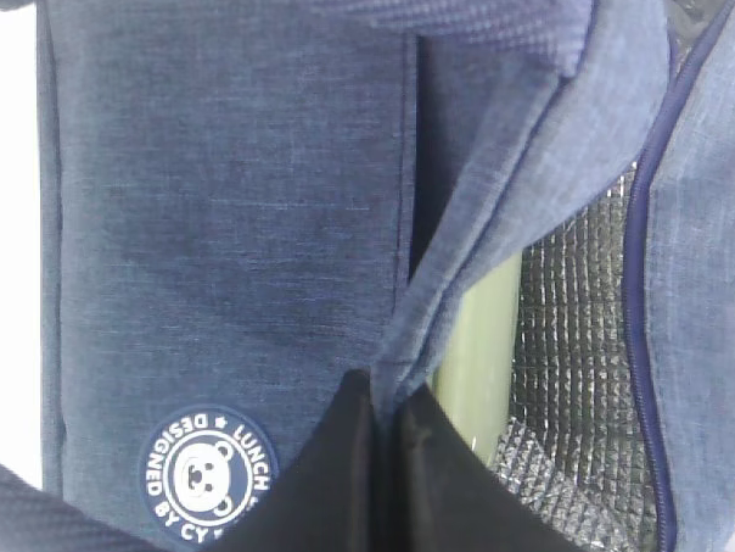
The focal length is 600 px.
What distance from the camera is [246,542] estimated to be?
0.217 feet

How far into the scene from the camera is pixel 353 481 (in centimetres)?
8.0

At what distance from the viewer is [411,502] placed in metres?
0.076

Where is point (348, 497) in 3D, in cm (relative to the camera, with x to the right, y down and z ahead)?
(-0.2, 2.8, 7.6)

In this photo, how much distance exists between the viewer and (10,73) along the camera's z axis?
0.664 feet

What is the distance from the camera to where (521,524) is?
0.070m

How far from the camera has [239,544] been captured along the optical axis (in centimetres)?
6.6

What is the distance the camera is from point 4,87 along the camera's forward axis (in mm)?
201

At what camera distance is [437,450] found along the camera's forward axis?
0.087 meters

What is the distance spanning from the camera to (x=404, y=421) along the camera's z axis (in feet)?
0.317
